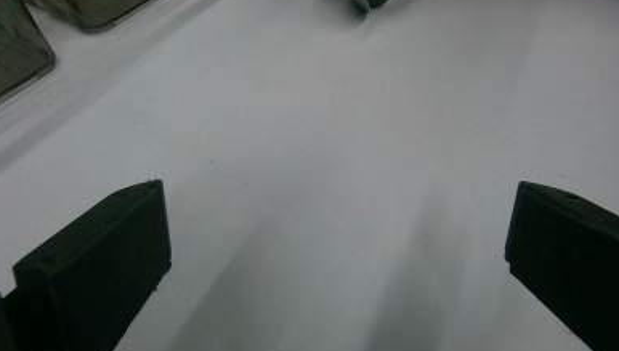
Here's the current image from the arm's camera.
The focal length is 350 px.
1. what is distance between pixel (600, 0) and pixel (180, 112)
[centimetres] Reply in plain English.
The Euclidean distance from pixel (600, 0) to pixel (180, 112) measures 29.5 cm.
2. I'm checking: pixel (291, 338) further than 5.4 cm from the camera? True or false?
True.
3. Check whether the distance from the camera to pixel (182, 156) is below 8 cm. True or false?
False.
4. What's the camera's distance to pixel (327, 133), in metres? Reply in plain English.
The z-distance from the camera to pixel (327, 133) is 0.157 m.
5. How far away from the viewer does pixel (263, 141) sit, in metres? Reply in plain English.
The estimated depth of pixel (263, 141) from the camera is 0.151 m.
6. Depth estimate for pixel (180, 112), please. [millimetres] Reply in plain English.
Along the camera's viewing axis, pixel (180, 112) is 156 mm out.
